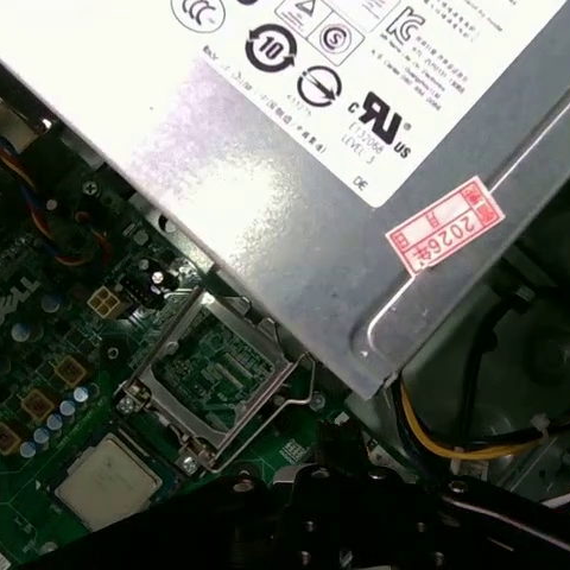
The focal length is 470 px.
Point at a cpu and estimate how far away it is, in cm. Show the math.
Position in the image: (108, 481)
Edges: (78, 516), (138, 456)
Span in pixels = √((138 - 78)² + (516 - 456)²) = 85 px
Physical span ≈ 3.3 cm
Distance = focal length · physical span / span in pixels = 470 · 3.3 / 85 = 18.2 cm
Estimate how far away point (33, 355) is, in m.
0.19
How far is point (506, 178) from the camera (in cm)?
6.2
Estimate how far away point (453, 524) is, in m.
0.10
